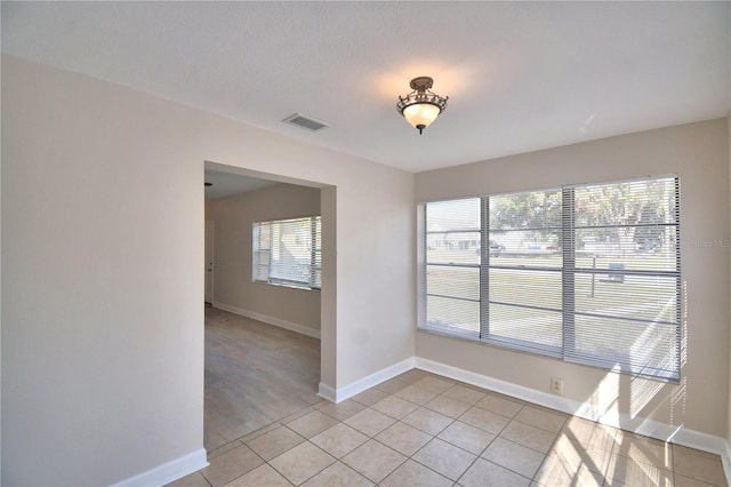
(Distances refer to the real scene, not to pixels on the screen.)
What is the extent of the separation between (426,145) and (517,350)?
2.33 meters

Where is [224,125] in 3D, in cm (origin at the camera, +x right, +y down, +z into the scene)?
(-109, -91, 249)

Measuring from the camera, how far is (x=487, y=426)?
2.83 meters

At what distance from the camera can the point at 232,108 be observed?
2.34 m

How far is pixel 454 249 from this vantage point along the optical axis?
3980 mm

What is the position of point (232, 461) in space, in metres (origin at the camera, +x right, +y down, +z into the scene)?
(-0.98, 1.60, 2.38)

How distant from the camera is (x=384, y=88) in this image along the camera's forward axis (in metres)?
2.04

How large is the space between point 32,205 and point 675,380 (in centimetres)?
457

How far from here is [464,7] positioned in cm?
136

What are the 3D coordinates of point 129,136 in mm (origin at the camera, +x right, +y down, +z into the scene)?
(-1497, -678, 2053)

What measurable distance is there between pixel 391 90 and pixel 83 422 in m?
2.71

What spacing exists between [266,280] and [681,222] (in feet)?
20.0

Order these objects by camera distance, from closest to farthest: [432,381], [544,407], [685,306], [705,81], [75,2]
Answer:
[75,2] < [705,81] < [685,306] < [544,407] < [432,381]

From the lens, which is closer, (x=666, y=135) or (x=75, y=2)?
(x=75, y=2)

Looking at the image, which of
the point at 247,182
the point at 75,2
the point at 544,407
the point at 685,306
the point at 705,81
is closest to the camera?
the point at 75,2

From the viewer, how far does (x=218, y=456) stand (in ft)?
7.97

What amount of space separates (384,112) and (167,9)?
142cm

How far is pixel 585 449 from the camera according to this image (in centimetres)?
252

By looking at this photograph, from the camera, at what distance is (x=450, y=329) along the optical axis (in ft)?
13.1

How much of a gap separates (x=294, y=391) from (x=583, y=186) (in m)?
3.58

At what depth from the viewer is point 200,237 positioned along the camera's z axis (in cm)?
235

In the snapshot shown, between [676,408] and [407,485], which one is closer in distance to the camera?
[407,485]

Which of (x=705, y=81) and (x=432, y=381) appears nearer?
(x=705, y=81)
